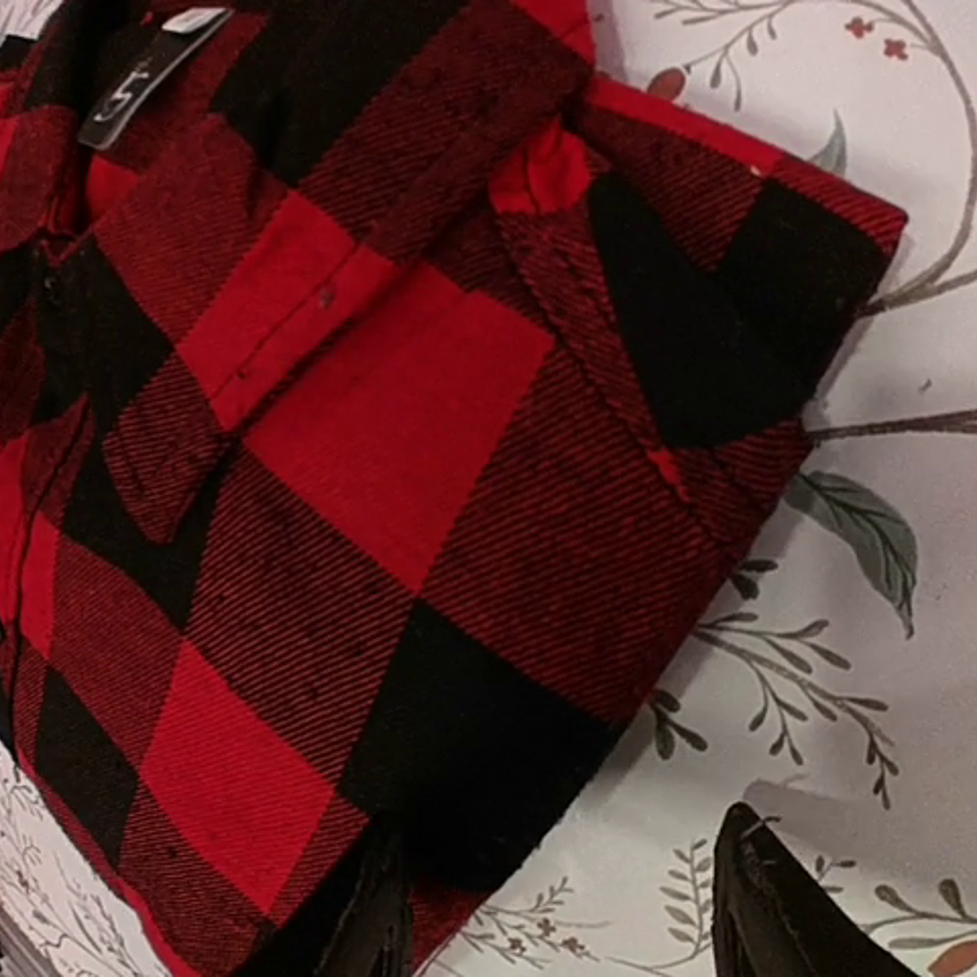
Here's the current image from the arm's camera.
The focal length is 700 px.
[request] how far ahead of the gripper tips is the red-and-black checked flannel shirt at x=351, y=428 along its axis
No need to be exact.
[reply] 2 centimeters
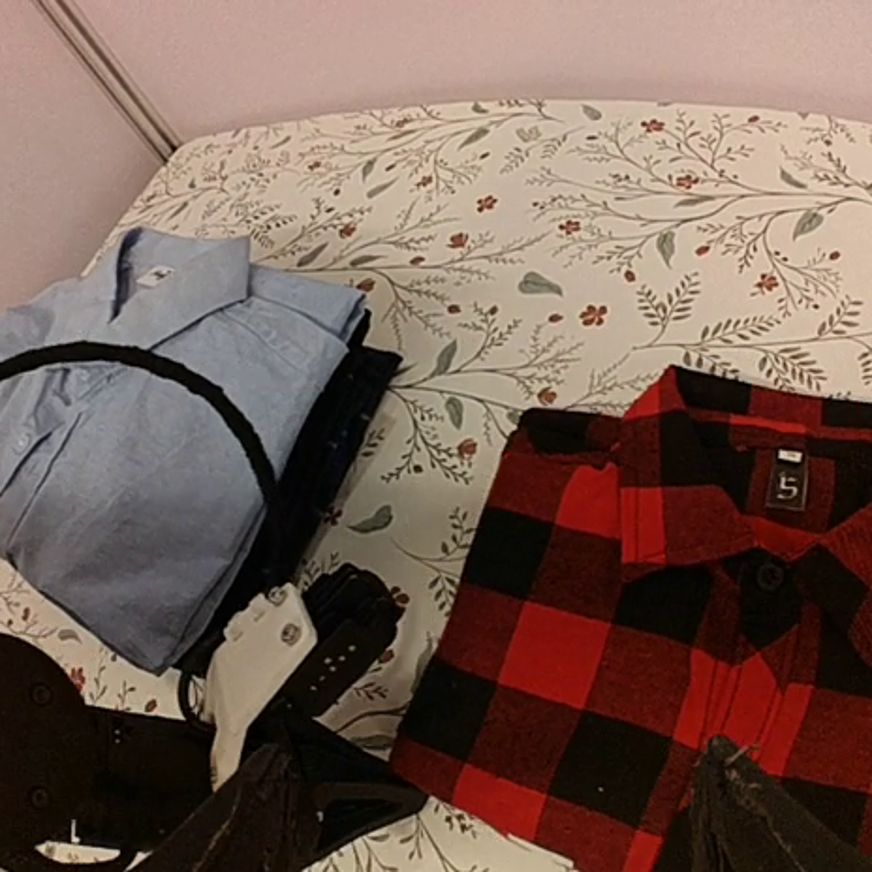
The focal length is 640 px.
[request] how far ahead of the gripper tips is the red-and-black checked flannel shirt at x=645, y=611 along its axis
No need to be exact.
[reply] 14 centimeters
